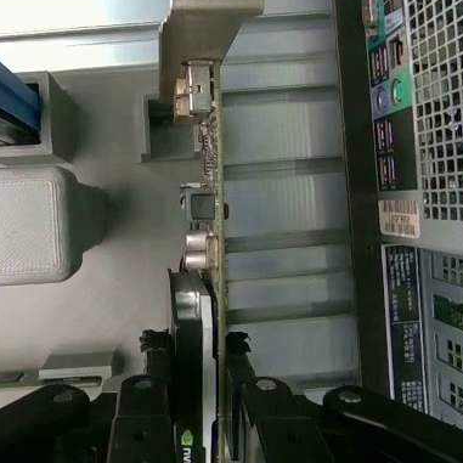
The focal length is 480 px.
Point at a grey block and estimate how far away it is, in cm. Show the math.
Location: (28, 221)
Endpoints: (27, 168), (33, 282)
Size in the image = sqrt((33 - 27)**2 + (282 - 168)**2) = 114 px
Physical size ~ 2.8 cm
Depth = focal length * physical size / size in the image = 480 * 2.8 / 114 = 11.8 cm
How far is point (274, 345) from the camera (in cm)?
26.4
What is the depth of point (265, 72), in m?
0.261
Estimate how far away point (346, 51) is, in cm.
24.4
